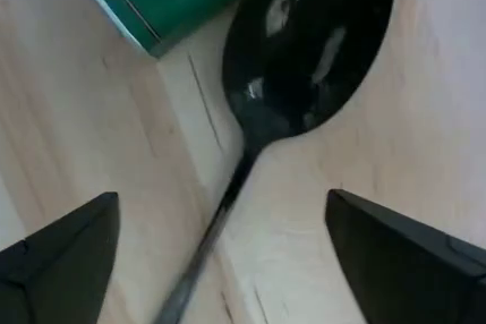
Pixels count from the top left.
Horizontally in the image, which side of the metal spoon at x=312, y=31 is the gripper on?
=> left
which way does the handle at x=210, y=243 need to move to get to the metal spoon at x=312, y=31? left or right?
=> right
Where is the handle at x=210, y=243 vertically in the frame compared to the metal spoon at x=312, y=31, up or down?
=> down
